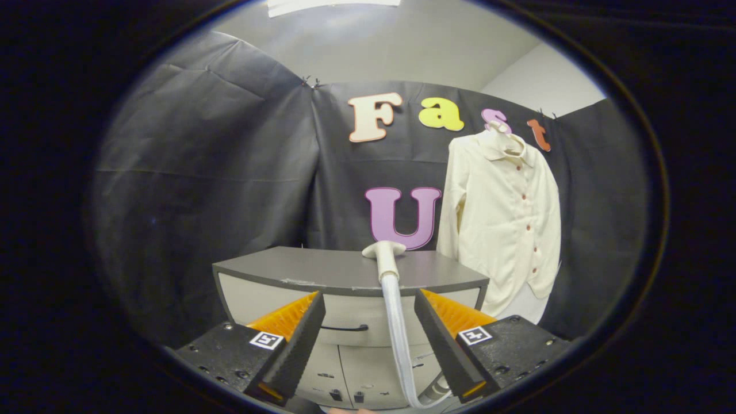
I'd like the distance from the camera to point 461,91. Answer in inches. Roughly is fine. Reply in plain English. Answer: The range from the camera to point 461,91 is 31 in.
Is point 278,199 in excess of 50 in from the lens? Write 1 for yes and 0 for no. Answer: 0
how far between point 461,91 and point 278,199
Answer in inches. Roughly is fine. Reply in plain English. Answer: Point 461,91 and point 278,199 sit about 46 in from each other.
Is point 508,328 further away from the camera than point 405,181? Write 1 for yes and 0 for no. Answer: 0
What's the camera's distance to point 236,117 (inches)? Roughly is fine. Reply in plain English. Answer: The distance from the camera to point 236,117 is 15 in.
How far apart are point 405,181 and point 508,328 in real space, point to point (inches)? Roughly is fine. Reply in plain English. Answer: The real-world distance between point 405,181 and point 508,328 is approximately 29 in.
